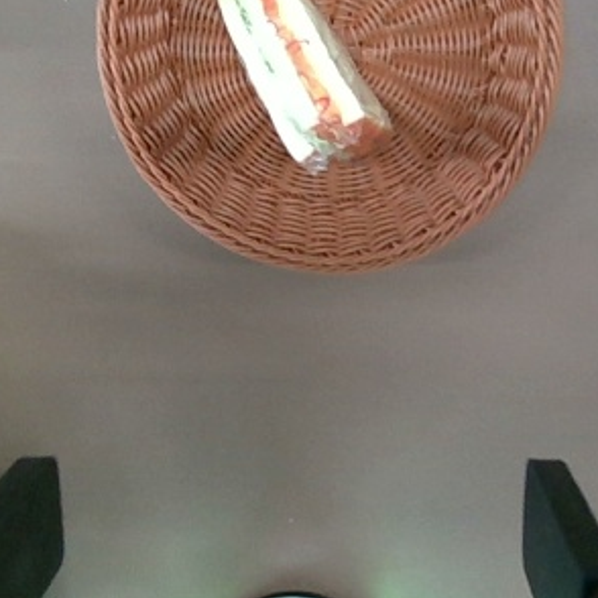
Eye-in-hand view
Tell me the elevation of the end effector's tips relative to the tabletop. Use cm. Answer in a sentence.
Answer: I'd estimate 41.8 centimetres.
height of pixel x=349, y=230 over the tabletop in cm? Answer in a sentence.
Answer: It's 3.3 centimetres up.
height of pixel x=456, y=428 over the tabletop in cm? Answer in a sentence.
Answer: It's 0.0 centimetres up.
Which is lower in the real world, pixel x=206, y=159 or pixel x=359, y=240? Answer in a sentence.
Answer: It's pixel x=206, y=159.
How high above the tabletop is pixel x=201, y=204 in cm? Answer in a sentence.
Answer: It's 4.6 centimetres up.
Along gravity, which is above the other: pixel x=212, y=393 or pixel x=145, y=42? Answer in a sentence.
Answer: It's pixel x=145, y=42.
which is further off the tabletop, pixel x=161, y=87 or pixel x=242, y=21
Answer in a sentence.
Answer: Pixel x=242, y=21 is higher.
